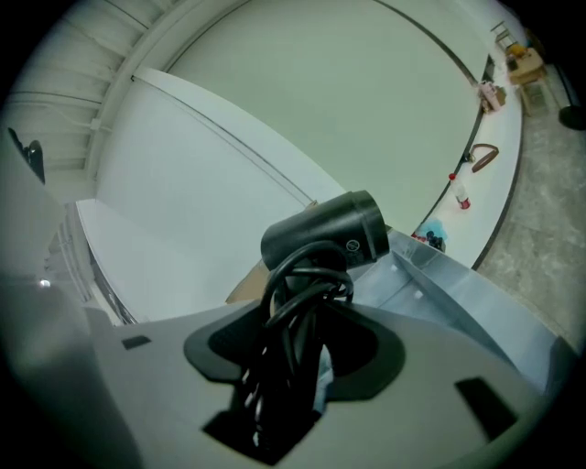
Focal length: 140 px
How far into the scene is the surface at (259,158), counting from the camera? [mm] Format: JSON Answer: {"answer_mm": 404}
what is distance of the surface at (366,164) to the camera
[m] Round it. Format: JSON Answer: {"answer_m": 0.53}
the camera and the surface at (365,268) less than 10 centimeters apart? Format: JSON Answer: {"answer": false}
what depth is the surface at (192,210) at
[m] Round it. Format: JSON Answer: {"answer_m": 0.49}
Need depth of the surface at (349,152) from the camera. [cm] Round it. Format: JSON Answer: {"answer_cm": 53}
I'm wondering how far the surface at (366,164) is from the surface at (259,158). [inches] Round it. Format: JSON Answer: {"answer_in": 18}
